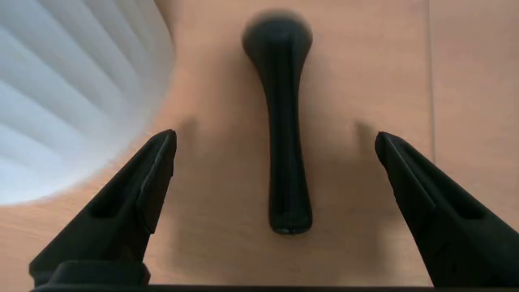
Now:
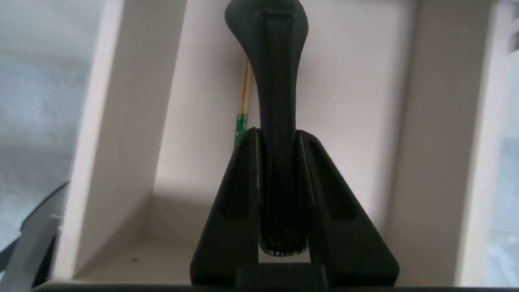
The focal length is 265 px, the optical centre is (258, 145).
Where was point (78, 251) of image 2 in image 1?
out of view
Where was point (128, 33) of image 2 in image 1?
out of view
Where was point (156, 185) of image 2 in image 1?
out of view
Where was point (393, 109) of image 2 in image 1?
out of view
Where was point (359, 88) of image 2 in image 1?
out of view
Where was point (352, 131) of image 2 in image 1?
out of view
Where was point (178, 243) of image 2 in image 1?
out of view
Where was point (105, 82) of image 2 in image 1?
out of view
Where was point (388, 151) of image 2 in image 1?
out of view
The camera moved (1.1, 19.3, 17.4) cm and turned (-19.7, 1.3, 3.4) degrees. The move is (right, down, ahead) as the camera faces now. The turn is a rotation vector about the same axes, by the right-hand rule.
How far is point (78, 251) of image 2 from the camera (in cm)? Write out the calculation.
Match in image 1: out of view, so can't triangulate
Depth by eye ~ 24.0 cm
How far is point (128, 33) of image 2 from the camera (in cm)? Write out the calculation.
Match in image 1: out of view, so can't triangulate
Depth by eye ~ 26.0 cm
